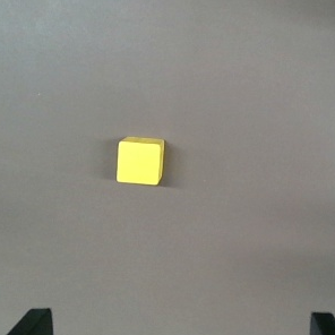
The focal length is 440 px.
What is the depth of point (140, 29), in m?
0.536
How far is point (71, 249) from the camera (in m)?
0.586
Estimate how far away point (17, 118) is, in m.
0.554
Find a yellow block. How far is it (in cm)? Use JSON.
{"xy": [140, 163], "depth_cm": 51.3}
